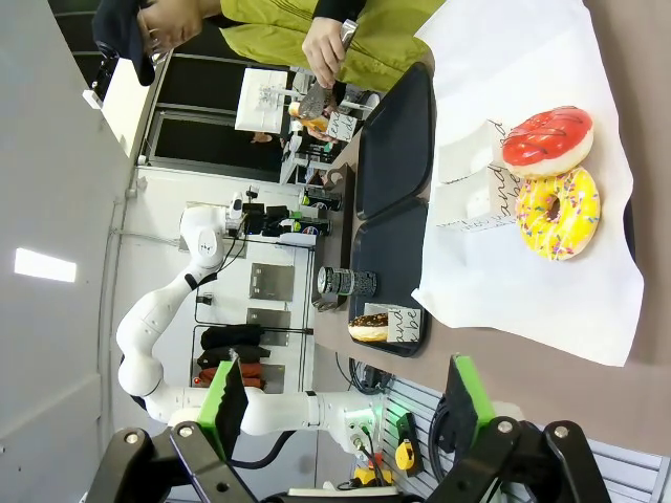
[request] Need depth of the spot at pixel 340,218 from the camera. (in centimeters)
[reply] 104.7 cm.
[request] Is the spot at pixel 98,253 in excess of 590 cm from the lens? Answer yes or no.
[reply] No.
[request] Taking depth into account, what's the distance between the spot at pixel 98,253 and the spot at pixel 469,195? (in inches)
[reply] 133.1 in.
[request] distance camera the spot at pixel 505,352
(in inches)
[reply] 15.2 in.
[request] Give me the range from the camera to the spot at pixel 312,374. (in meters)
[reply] 3.833 m.
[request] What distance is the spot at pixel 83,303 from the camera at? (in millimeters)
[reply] 2646 mm.
